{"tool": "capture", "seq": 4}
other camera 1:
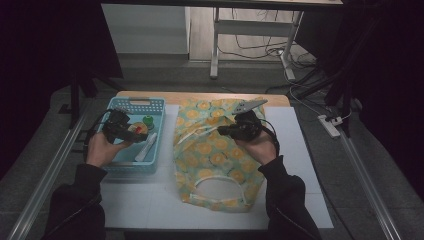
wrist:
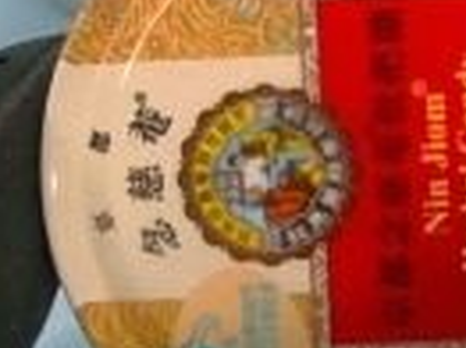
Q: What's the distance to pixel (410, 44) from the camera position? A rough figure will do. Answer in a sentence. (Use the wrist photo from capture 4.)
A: Pixel (410, 44) is at a depth of 3 in.
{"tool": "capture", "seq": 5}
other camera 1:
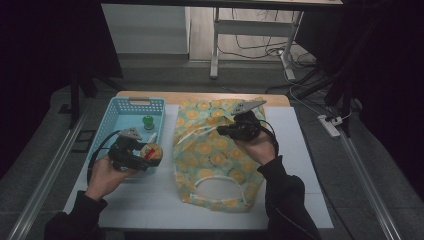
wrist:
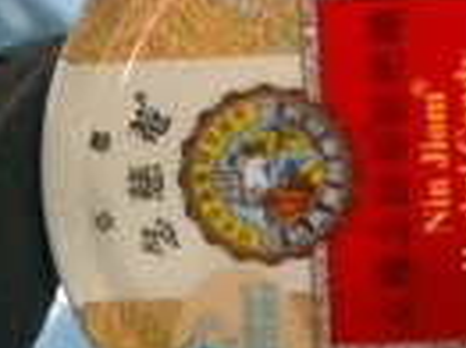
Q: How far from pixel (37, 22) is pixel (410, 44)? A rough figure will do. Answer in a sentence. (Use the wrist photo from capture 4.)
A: The actual distance between pixel (410, 44) and pixel (37, 22) is close to 5 in.
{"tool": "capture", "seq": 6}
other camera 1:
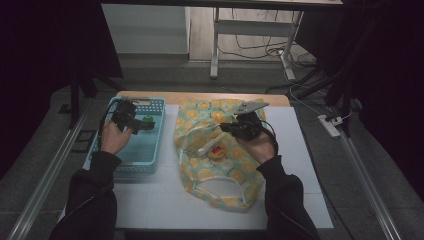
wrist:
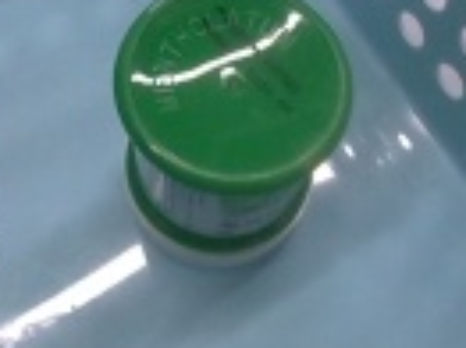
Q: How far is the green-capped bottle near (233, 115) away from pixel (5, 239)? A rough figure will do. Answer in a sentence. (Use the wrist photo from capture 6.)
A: The segment joining the green-capped bottle near (233, 115) and pixel (5, 239) has a length of 3 in.
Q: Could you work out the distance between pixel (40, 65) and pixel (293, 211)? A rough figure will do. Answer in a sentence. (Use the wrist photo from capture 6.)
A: Going straight from pixel (40, 65) to pixel (293, 211) covers 3 in.
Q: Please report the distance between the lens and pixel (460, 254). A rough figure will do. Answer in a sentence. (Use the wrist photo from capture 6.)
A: The distance between the lens and pixel (460, 254) is 7 in.
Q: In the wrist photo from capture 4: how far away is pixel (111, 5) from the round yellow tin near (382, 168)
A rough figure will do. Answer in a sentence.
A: The distance separating the round yellow tin near (382, 168) and pixel (111, 5) is roughly 1 in.
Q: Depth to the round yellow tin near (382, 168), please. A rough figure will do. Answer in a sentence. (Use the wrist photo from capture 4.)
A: From where the picture was taken, the round yellow tin near (382, 168) is about 3 in away.
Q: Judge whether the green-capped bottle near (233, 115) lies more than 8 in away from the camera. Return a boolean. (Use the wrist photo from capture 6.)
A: False
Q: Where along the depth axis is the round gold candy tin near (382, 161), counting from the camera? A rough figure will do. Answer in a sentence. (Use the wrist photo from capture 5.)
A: Looking through the camera, the round gold candy tin near (382, 161) is about 3 in away.
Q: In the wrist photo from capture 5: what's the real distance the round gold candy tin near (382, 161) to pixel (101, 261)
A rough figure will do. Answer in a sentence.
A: Measured point to point, the round gold candy tin near (382, 161) and pixel (101, 261) are 1 in apart.
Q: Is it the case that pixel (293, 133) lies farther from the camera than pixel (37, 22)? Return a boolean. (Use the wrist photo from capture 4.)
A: False
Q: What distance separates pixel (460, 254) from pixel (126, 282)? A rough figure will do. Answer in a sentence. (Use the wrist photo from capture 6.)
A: In the real scene, pixel (460, 254) and pixel (126, 282) are separated by 3 in, point to point.
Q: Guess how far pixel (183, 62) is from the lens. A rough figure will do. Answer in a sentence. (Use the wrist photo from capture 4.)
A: Relative to the camera, pixel (183, 62) sits at a depth of 3 in.
